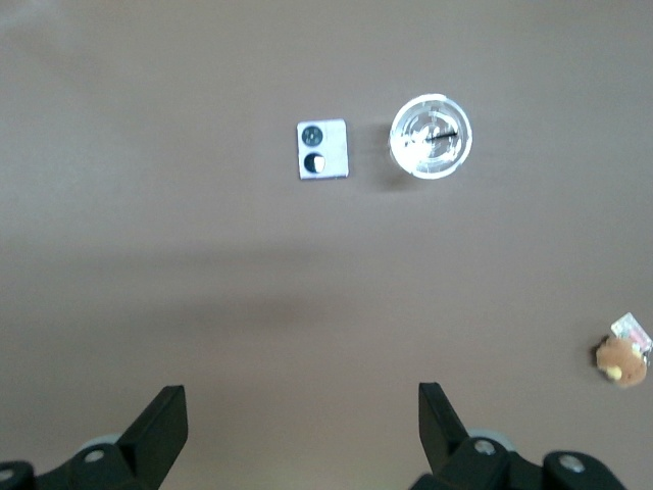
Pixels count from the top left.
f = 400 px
1. What's the range from the camera to the surface at column 225, row 213?
[A] 631 mm
[B] 194 mm
[C] 107 mm
[D] 350 mm
[A] 631 mm
2. What's the 3D distance the surface at column 421, row 332 to the surface at column 545, row 46?
[A] 921 mm
[B] 477 mm
[C] 1777 mm
[B] 477 mm
3. Let me know whether the surface at column 568, row 183 is farther from the camera than 240 mm.
[A] No
[B] Yes
[B] Yes
4. Along the viewing direction, how far away is the surface at column 325, row 148?
[A] 1215 mm
[B] 4853 mm
[C] 608 mm
[D] 2428 mm
[C] 608 mm
5. How far would I have to move to get from the surface at column 325, row 148 to the surface at column 225, row 213 in a straight line?
[A] 189 mm
[B] 96 mm
[A] 189 mm
